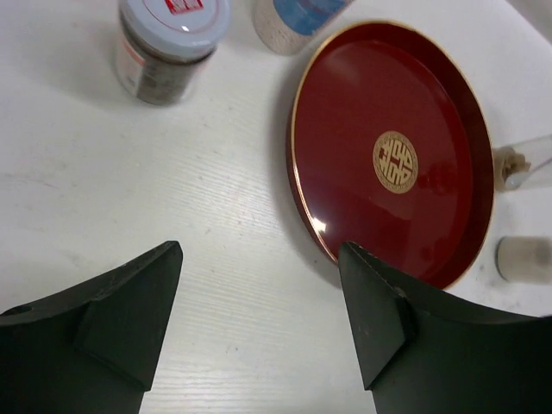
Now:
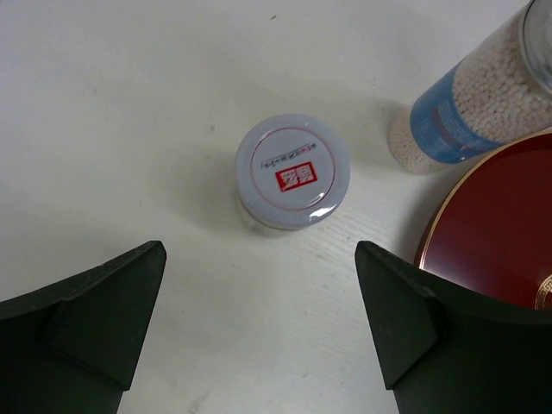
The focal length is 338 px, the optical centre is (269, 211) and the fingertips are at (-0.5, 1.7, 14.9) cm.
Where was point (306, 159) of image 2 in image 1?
out of view
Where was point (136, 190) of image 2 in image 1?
out of view
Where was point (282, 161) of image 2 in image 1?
out of view
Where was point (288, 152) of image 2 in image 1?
out of view
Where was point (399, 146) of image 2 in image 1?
[264, 24]
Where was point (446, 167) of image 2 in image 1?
[302, 44]
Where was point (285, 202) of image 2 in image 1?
[177, 24]
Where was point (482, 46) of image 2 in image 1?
out of view
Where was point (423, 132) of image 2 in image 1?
[283, 1]
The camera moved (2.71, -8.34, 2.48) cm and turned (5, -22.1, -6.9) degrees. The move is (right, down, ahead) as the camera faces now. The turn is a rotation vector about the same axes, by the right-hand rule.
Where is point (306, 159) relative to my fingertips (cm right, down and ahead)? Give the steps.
Match in image 1: out of view, so can't triangulate
Depth by eye ≈ 17.6 cm
Right of the camera = (x − centre x) × depth / focal length = (306 − 269) × 17.6 / 338 = 1.9 cm
Down from the camera = (y − centre y) × depth / focal length = (159 − 211) × 17.6 / 338 = -2.7 cm
Offset = (right, down, depth) − fingertips = (1.9, -2.7, 17.6) − (-0.5, 1.7, 14.9) = (2.4, -4.4, 2.7) cm
Between the fingers? no
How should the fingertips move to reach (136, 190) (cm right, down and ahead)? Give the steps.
Match in image 1: out of view, so can't triangulate
Depth by eye ≈ 26.1 cm
Right of the camera = (x − centre x) × depth / focal length = (136 − 269) × 26.1 / 338 = -10.3 cm
Down from the camera = (y − centre y) × depth / focal length = (190 − 211) × 26.1 / 338 = -1.6 cm
Offset = (right, down, depth) − fingertips = (-10.3, -1.6, 26.1) − (-0.5, 1.7, 14.9) = (-9.8, -3.3, 11.2) cm
Between the fingers? no
